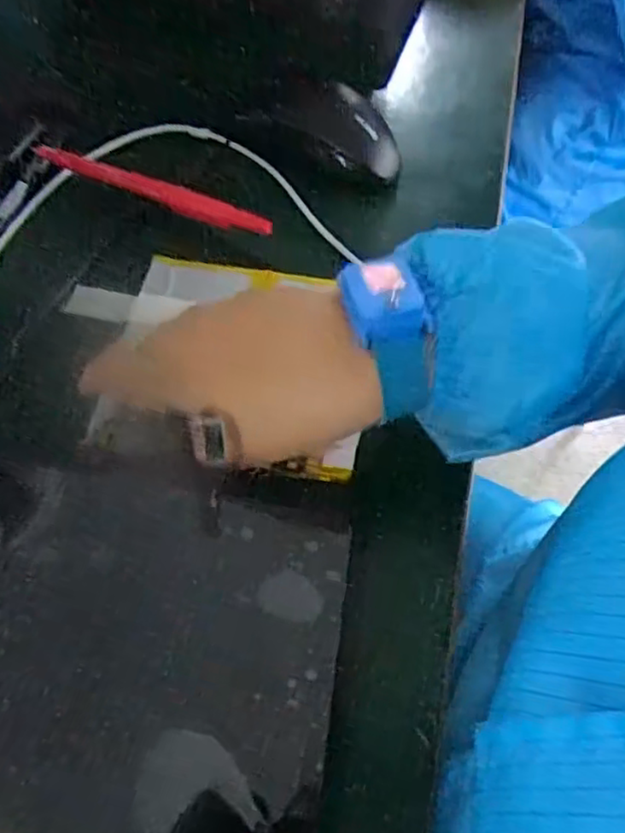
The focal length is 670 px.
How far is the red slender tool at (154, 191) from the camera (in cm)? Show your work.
Edge pixels: (35, 149), (272, 233)
True size across the view: about 14.4 cm
Size in pixels = sqrt((272 - 35)^2 + (233 - 149)^2) = 251 px
Depth = focal length * true size / size in pixels = 670 * 14.4 / 251 = 38.4 cm
